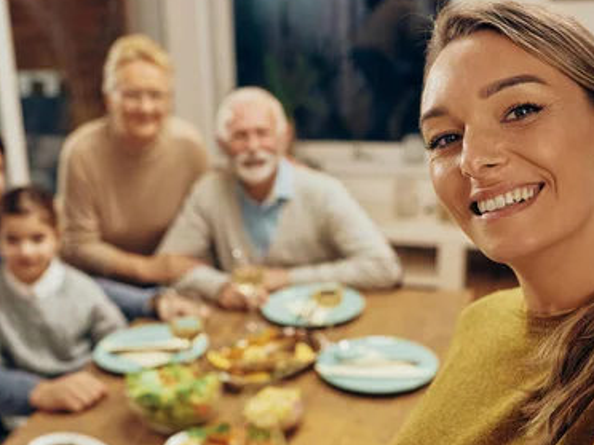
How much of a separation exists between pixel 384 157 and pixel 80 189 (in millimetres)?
1808

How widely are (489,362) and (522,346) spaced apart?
6 cm

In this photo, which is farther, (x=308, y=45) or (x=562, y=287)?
(x=308, y=45)

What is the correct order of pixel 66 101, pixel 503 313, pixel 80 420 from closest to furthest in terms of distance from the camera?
pixel 503 313
pixel 80 420
pixel 66 101

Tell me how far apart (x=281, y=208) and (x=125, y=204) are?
0.68 metres

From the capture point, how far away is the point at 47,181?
393 cm

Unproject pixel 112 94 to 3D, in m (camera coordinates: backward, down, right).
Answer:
(-2.90, -0.46, -0.67)

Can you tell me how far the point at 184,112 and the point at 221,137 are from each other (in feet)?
5.36

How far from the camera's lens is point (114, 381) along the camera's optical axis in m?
1.74

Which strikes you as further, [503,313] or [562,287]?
[503,313]

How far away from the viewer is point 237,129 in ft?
8.44

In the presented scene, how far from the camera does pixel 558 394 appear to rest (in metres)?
0.78

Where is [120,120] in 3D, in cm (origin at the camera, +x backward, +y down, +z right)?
(-291, -37, -64)

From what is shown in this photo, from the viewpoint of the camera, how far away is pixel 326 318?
6.59ft

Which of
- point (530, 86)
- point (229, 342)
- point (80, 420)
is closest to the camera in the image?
point (530, 86)

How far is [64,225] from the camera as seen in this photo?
2.93 m

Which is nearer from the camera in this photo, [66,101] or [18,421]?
[18,421]

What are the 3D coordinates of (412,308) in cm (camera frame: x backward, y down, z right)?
(-213, 23, 31)

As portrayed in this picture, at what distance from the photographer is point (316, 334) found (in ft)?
6.41

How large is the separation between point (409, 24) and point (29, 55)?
1.83m

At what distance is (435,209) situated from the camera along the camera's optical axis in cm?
385

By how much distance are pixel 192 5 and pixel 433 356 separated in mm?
2894

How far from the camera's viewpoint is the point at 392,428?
1497 mm
